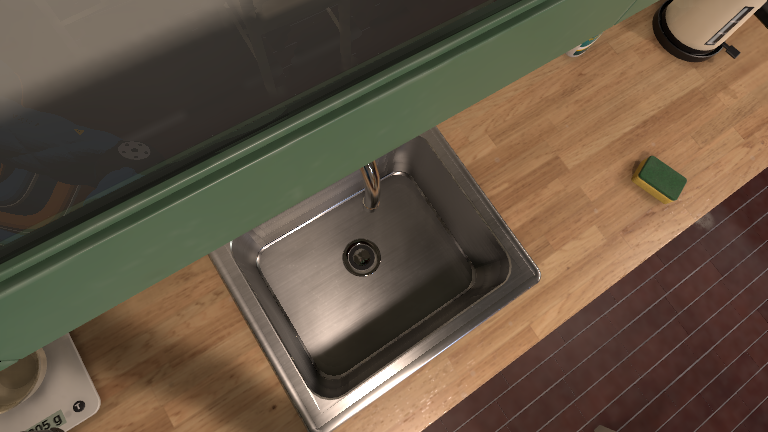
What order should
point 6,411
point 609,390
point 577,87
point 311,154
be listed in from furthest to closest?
1. point 609,390
2. point 577,87
3. point 6,411
4. point 311,154

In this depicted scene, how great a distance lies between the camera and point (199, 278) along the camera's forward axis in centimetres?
79.9

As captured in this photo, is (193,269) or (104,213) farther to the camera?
(193,269)

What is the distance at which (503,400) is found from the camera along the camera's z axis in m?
1.669

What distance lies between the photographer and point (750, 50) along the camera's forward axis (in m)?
1.095

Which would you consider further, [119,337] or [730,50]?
[730,50]

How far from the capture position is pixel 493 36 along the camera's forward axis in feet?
0.609

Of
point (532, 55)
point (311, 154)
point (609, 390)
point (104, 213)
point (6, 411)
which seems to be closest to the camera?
point (104, 213)

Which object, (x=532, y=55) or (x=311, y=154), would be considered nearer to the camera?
(x=311, y=154)

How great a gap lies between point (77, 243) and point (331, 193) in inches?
32.39

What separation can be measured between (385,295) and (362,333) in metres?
0.100

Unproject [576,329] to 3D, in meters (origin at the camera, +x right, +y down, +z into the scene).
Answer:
(0.799, 0.471, 1.776)

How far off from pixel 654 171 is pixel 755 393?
1.533 meters

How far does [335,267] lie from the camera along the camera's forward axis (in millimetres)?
1001

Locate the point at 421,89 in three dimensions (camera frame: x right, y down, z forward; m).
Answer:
(0.017, -0.056, 0.189)

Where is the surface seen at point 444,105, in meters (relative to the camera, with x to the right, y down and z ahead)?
(0.032, -0.058, 0.226)

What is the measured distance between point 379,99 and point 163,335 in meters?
0.757

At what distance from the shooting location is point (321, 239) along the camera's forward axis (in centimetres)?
101.6

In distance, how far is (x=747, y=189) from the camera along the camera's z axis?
2.052 metres

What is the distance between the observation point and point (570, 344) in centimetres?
175.7

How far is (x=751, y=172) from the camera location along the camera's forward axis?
0.994 metres

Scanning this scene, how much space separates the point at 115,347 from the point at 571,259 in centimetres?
88.2

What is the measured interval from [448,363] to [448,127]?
492 mm
